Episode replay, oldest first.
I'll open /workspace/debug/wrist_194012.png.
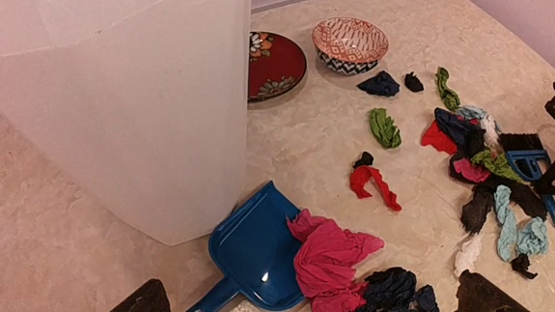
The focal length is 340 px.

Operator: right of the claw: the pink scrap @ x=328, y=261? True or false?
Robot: True.
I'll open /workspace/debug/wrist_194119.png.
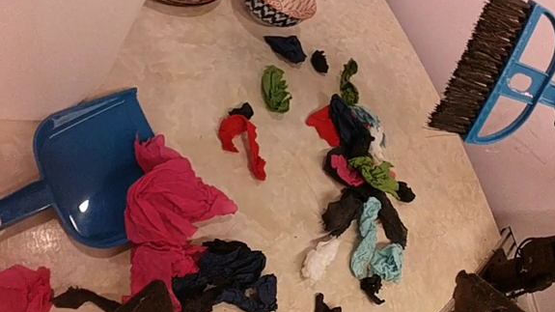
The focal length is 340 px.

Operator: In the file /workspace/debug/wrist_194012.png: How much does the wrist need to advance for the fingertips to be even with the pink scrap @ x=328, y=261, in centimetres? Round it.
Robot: 17 cm.
